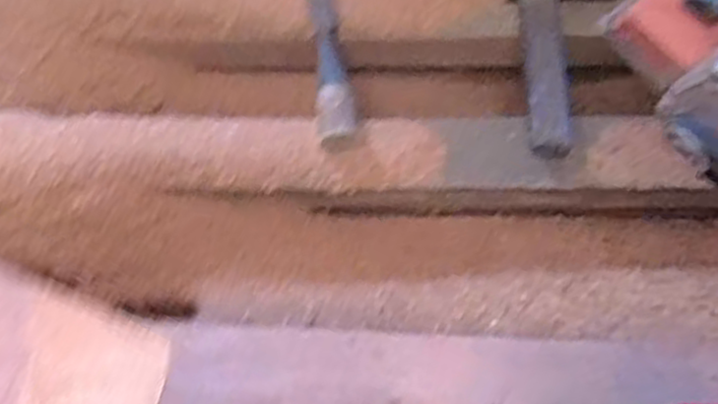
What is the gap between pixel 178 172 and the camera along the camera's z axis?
0.80 m

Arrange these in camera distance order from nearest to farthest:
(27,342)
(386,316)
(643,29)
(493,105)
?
(27,342) < (643,29) < (386,316) < (493,105)

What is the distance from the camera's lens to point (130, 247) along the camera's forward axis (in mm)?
844

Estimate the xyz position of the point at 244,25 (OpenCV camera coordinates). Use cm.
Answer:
(-12.3, -19.1, 85.7)

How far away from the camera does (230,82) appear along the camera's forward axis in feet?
3.10

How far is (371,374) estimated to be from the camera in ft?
2.47

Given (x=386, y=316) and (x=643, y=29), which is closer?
(x=643, y=29)

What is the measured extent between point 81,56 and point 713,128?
69.1cm

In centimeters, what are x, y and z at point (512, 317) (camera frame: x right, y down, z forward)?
(15.4, 11.6, 78.7)

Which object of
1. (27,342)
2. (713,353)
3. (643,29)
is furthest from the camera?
(713,353)

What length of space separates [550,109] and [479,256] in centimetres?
18.7

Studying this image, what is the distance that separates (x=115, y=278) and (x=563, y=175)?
486 millimetres

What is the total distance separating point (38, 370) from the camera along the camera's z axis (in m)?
0.22

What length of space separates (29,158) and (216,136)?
19.0 centimetres

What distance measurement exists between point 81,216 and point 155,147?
110mm

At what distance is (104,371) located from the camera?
23.1 cm

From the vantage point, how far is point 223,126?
786 millimetres

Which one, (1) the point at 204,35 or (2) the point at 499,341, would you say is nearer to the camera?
(2) the point at 499,341

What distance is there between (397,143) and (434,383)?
0.23m

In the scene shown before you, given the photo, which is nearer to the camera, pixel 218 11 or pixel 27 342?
pixel 27 342

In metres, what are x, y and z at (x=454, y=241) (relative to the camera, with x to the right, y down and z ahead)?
(0.105, 0.044, 0.865)

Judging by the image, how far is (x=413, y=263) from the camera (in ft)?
2.81

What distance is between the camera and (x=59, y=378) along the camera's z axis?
22.4cm
